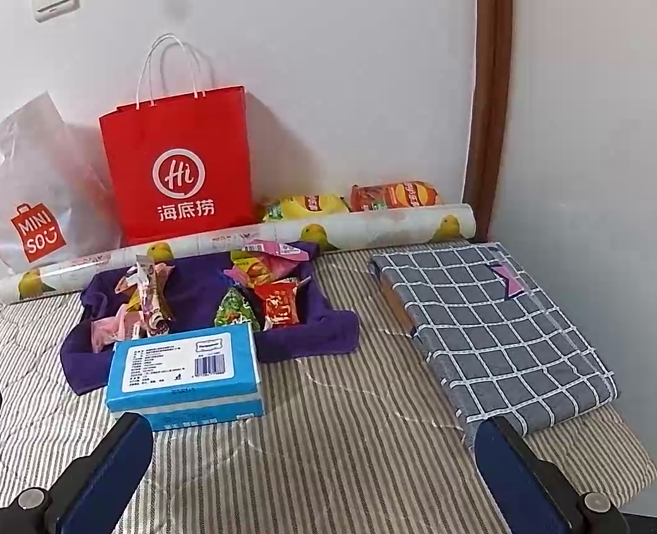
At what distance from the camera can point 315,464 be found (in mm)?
323

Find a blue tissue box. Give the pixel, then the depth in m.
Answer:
(188, 373), 0.343 m

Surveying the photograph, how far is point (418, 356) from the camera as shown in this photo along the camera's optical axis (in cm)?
44.6

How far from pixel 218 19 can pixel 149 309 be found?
48.7 centimetres

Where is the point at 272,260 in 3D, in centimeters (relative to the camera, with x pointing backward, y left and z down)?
(-53.1, 7.6, -0.9)

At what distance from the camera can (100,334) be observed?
434 mm

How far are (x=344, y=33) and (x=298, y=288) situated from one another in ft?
1.52

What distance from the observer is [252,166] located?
70.8 centimetres

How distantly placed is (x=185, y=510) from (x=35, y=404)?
25.7cm

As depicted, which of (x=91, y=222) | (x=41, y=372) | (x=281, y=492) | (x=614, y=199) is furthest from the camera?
(x=91, y=222)

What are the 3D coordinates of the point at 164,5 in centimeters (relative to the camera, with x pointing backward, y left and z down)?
(-50.5, 26.7, -44.9)

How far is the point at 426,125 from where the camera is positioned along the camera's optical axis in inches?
29.00

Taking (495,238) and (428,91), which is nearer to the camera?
(428,91)

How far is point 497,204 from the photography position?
2.545 ft

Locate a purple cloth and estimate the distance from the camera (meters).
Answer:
(198, 290), 0.554 meters

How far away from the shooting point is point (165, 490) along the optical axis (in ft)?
0.95

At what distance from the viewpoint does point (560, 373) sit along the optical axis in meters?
0.39

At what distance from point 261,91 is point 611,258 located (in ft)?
2.09

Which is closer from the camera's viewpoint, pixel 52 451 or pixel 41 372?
pixel 52 451
